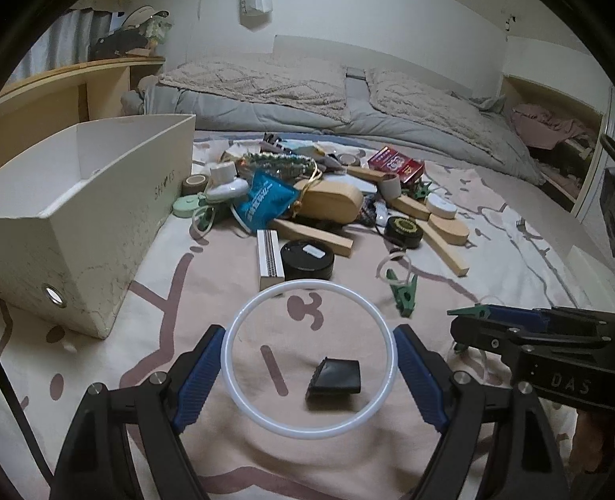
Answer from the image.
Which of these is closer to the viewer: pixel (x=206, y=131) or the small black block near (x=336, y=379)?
small black block near (x=336, y=379)
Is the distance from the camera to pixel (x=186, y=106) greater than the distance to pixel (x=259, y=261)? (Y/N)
Y
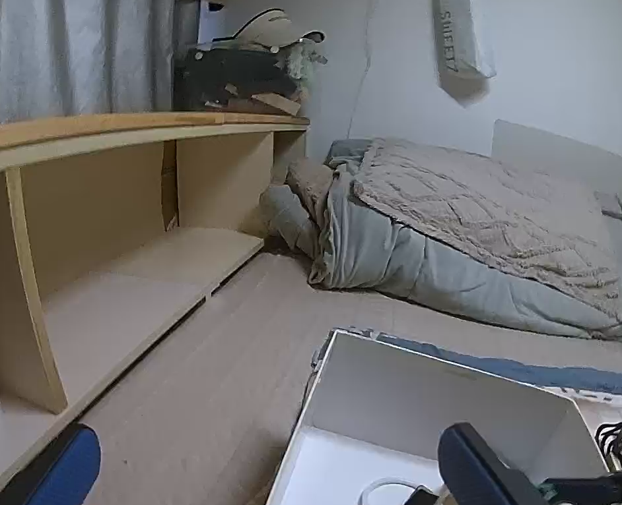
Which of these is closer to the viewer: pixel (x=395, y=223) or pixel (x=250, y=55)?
pixel (x=395, y=223)
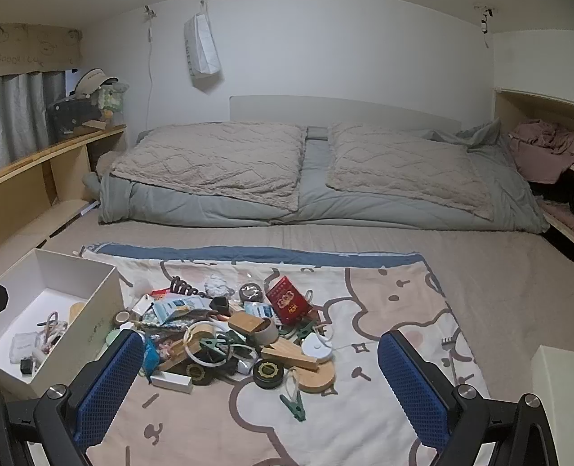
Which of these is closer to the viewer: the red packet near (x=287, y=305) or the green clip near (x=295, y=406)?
green clip
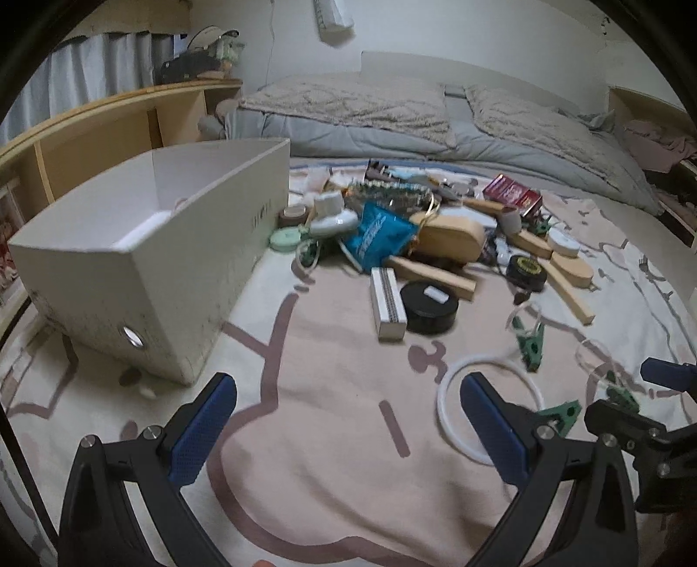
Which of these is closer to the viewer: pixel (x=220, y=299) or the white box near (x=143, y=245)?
white box near (x=143, y=245)
